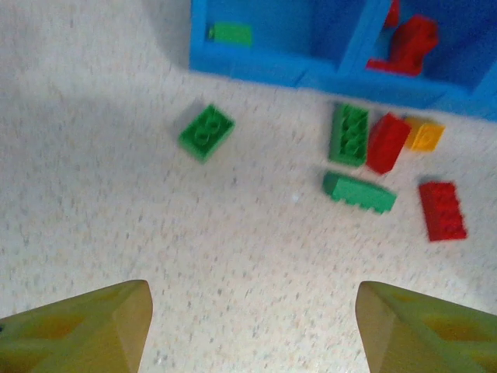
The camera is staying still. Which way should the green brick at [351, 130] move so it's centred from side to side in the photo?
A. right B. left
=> B
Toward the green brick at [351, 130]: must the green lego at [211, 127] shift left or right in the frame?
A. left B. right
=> B
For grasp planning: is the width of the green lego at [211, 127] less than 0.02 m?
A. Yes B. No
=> B
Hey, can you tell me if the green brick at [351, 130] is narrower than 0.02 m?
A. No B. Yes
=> A
